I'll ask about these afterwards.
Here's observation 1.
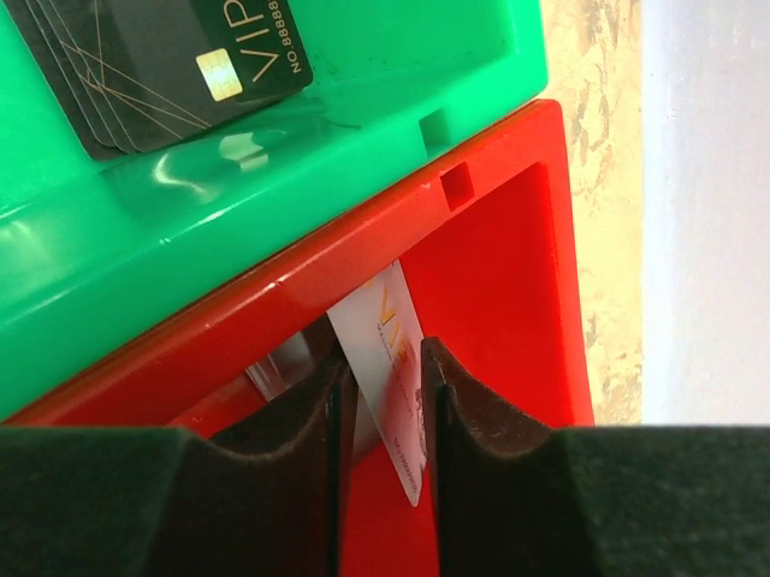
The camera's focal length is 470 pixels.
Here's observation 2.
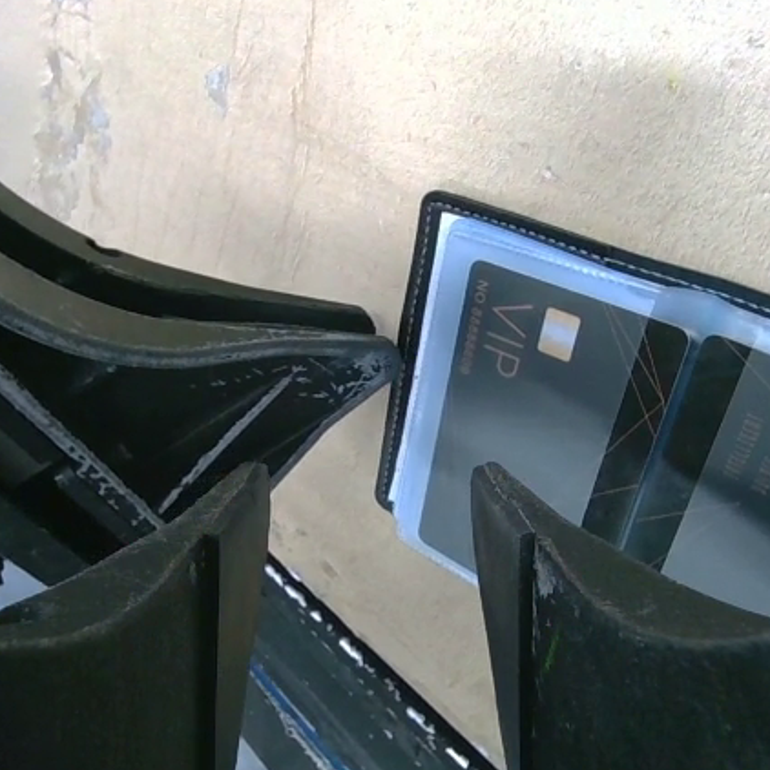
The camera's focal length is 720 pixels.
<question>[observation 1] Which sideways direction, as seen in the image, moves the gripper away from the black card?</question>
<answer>right</answer>
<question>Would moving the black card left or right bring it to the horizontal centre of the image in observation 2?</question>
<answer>left</answer>
